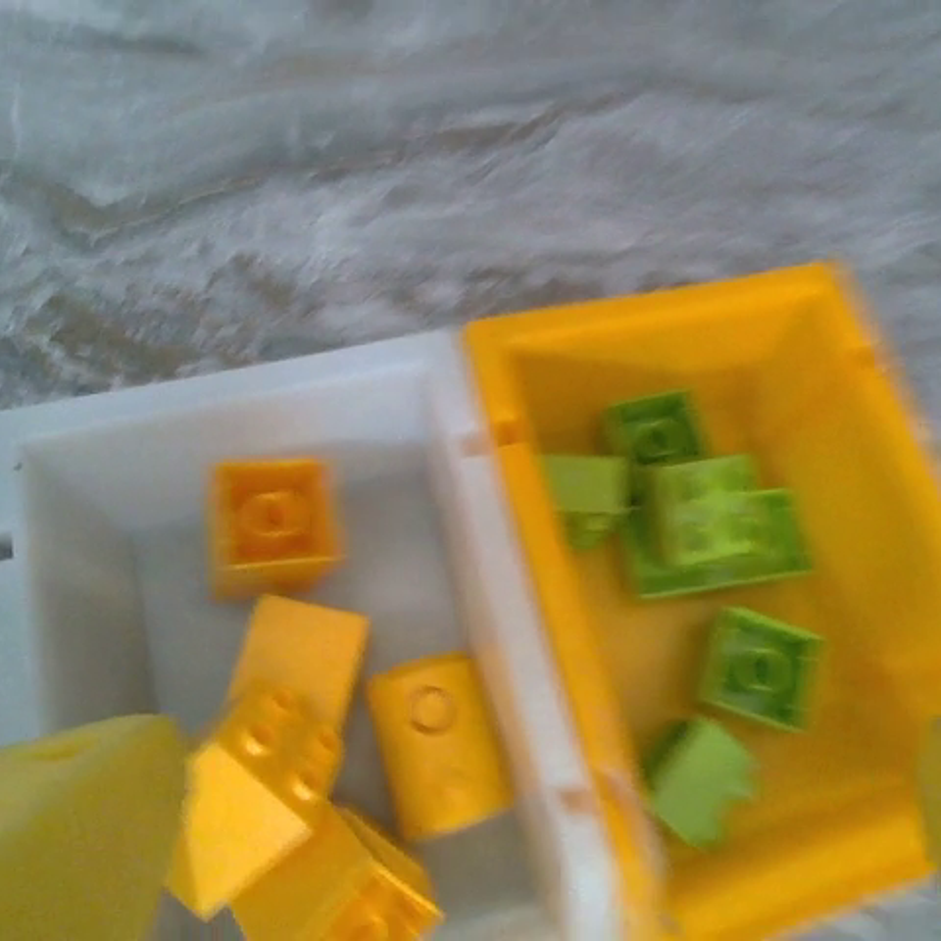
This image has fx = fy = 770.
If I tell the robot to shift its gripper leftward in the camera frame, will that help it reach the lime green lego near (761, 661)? no
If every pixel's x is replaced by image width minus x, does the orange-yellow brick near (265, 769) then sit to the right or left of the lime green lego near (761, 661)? right
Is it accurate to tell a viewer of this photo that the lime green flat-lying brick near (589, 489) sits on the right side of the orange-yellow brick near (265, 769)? yes
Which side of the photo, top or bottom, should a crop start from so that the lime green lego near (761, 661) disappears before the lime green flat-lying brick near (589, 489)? bottom
